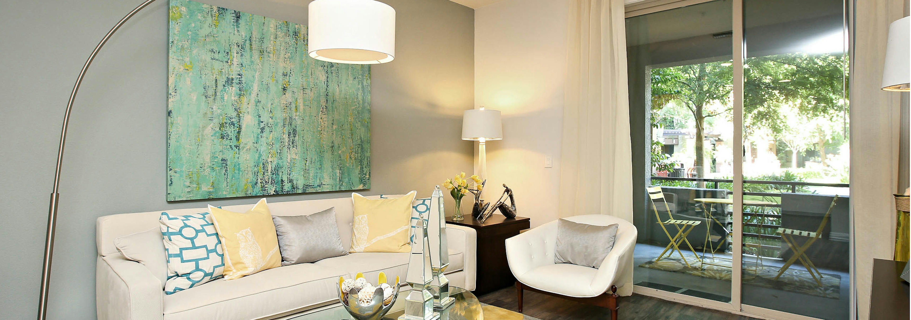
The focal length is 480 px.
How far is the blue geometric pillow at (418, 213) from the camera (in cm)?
343.8
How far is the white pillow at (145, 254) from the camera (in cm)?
231.1
